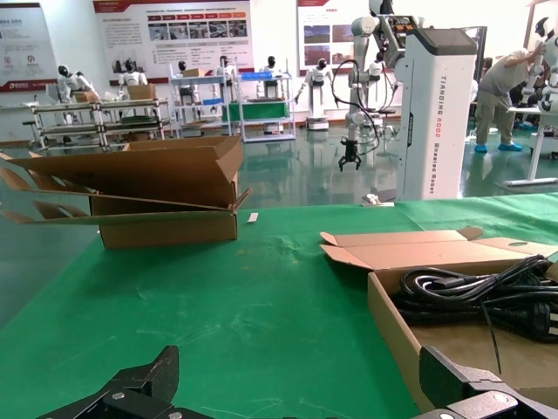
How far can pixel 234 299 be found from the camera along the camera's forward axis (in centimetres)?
47.3

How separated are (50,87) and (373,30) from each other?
183.85 inches

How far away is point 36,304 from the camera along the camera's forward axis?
1.583 feet

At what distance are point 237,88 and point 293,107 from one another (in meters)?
1.005

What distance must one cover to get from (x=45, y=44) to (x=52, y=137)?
58.32 inches

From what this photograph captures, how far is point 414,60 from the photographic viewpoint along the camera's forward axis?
1.708 metres

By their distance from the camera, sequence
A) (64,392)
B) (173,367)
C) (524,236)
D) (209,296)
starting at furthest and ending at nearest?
(524,236) → (209,296) → (64,392) → (173,367)

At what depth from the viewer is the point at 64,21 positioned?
16.999 ft

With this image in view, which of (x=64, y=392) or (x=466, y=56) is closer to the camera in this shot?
(x=64, y=392)

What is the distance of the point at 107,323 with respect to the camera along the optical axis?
436 millimetres

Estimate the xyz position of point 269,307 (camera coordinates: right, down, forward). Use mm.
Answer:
(-9, 132, 453)

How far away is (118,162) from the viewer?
0.559 metres

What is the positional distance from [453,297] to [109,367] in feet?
1.271

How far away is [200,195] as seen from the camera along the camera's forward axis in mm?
660

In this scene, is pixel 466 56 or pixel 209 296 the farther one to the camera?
pixel 466 56

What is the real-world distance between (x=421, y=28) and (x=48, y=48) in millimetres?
5590

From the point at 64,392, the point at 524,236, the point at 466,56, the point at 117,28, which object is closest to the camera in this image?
the point at 64,392

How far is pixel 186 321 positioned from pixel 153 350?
0.055 metres

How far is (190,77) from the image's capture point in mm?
5143

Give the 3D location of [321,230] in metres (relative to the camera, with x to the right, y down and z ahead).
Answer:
(0.088, 0.044, 0.679)

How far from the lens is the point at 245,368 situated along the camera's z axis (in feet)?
1.174

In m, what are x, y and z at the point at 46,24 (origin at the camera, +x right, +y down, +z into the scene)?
(-3.400, -2.701, 5.001)
